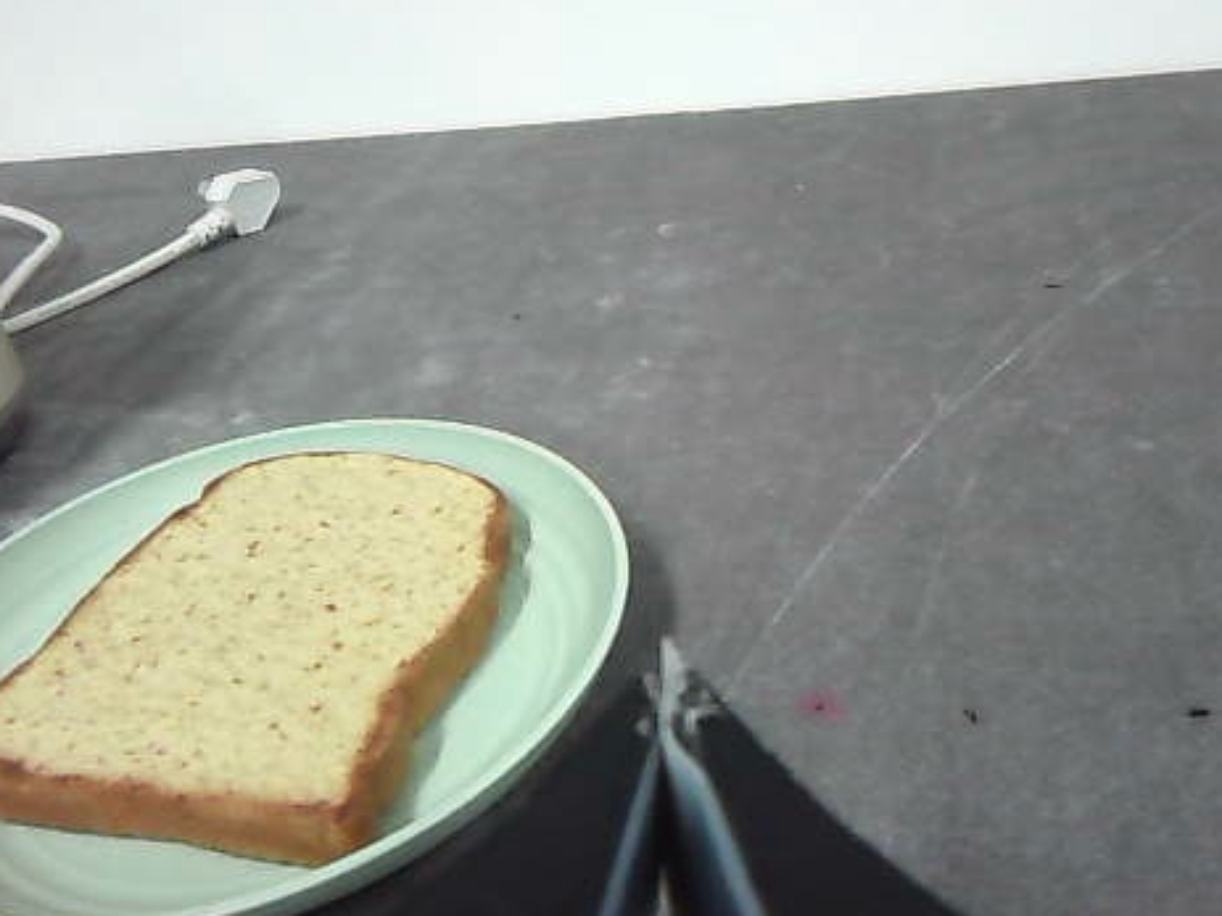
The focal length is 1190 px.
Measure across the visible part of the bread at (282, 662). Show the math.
Actual span: about 13.9 cm
Endpoints: (108, 832), (473, 477)
Span in the image = sqrt((473 - 108)^2 + (832 - 477)^2) = 509 px
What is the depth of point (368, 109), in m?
0.758
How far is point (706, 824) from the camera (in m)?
0.097
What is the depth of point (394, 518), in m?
0.352
